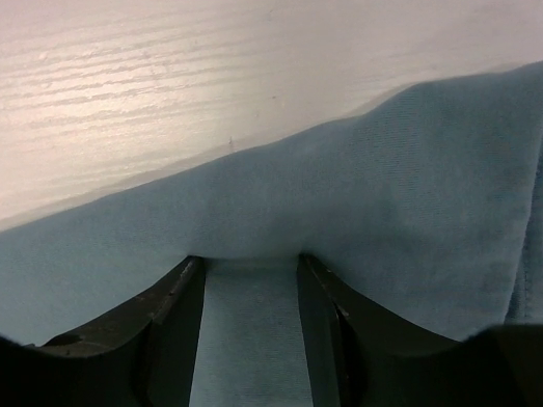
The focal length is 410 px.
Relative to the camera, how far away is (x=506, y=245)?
0.15 metres

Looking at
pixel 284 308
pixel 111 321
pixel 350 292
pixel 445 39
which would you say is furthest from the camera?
pixel 284 308

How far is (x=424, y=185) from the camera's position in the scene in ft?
0.47

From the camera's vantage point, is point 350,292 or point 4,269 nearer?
point 350,292

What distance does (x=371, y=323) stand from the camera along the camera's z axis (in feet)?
0.27

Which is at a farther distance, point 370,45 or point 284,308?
point 284,308

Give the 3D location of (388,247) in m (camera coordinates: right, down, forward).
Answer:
(0.042, 0.016, 0.150)

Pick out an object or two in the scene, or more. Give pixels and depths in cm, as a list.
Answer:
- shirt (388, 188): 14.3 cm

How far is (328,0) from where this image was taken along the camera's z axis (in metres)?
0.14

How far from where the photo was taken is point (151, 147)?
151 millimetres

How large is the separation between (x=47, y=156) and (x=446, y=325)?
0.17 metres

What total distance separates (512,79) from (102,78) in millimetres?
140

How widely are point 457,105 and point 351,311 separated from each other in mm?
87

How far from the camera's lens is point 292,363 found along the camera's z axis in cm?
16.4

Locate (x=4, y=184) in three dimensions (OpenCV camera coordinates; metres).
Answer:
(-0.107, -0.008, 0.158)

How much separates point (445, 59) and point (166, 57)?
9.5 cm

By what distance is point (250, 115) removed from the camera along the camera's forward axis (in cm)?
14.5

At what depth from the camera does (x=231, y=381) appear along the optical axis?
0.549 ft
